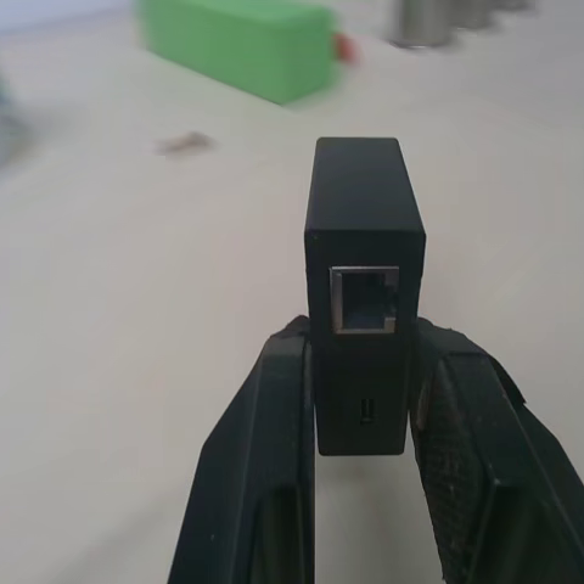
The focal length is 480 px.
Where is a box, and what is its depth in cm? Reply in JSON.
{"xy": [365, 243], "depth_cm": 7.8}
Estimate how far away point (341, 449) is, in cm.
9.7
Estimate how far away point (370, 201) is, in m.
0.09
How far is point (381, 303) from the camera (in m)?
0.08
